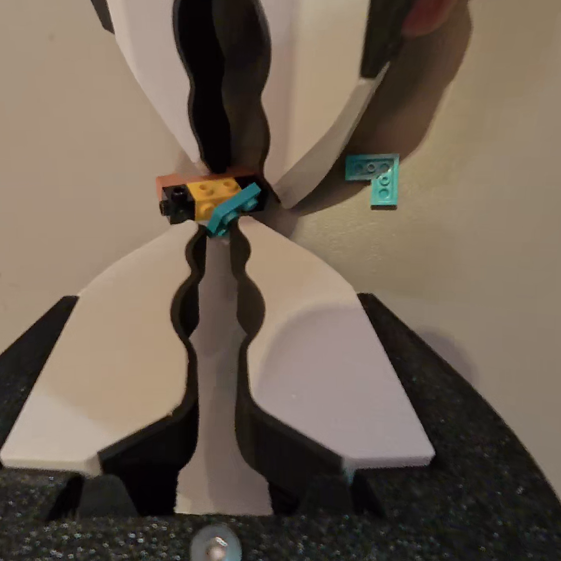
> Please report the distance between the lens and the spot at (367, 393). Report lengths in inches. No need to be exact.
Around 3 inches.
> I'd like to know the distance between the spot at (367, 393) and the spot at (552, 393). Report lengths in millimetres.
Around 94 millimetres.
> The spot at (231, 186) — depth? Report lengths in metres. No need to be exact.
Around 0.13 metres.
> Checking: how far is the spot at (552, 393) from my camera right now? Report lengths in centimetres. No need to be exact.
Around 14 centimetres.
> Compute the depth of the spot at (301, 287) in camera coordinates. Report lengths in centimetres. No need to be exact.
Around 10 centimetres.
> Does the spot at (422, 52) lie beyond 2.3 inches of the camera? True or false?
True.
